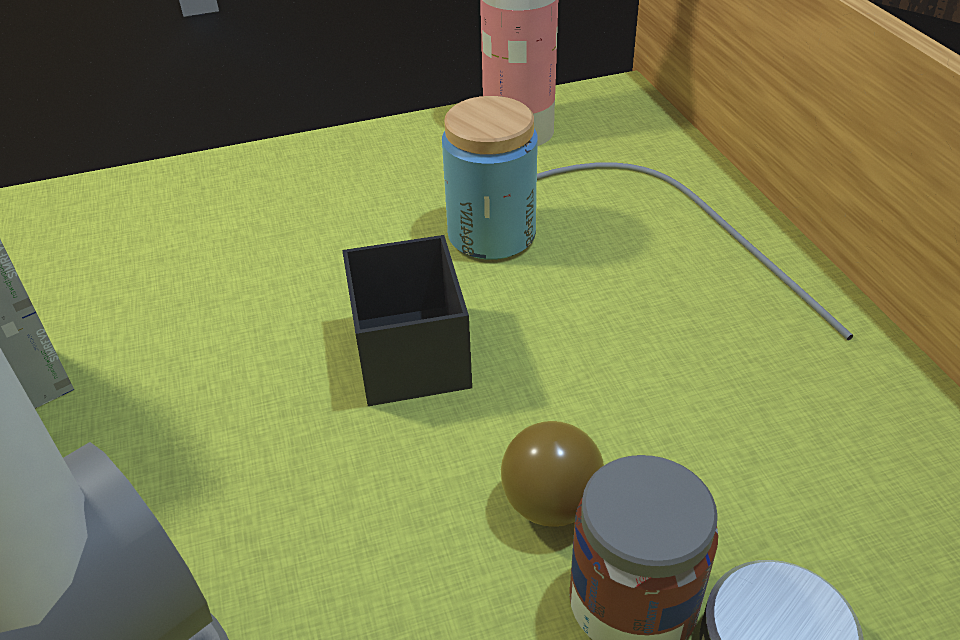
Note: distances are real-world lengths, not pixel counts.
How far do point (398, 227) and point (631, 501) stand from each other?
0.43 m

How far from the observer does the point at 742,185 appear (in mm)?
867

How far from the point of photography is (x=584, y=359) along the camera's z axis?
69.4 cm

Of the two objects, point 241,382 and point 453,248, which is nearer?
point 241,382

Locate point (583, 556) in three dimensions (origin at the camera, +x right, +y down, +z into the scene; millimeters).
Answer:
(56, 128, 476)

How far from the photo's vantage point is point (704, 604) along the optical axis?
0.54 metres

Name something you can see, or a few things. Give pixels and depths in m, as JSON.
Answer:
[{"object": "jar", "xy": [642, 550], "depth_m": 0.451}]

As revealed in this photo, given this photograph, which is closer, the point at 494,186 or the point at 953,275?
the point at 953,275

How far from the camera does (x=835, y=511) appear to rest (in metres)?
0.58

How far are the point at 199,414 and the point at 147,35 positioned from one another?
2.51 metres

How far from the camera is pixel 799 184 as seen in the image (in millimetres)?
795

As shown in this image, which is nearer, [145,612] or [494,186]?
[145,612]

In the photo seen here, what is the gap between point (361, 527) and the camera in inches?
22.97

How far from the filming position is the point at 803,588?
503 millimetres

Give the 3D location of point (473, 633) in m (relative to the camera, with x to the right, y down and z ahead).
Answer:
(-0.004, 0.187, 0.526)

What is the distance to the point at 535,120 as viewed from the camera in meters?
0.91

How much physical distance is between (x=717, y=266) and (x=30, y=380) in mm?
565

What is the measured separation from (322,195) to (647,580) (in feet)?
1.80
